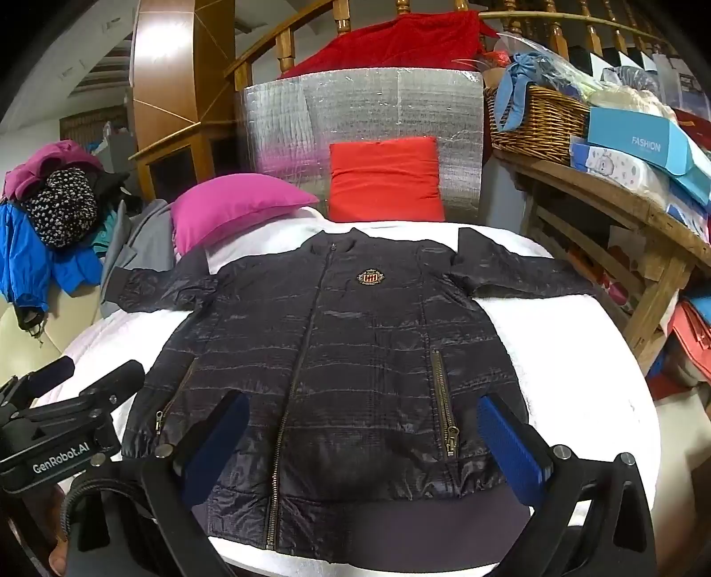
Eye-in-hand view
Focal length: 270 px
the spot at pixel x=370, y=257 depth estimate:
56.7 cm.
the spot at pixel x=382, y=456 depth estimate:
22.1 cm.
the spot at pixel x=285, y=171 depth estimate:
103.5 cm.
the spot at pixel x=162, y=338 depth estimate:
42.5 cm.
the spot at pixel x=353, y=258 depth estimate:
56.9 cm.
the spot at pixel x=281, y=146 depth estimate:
95.9 cm.
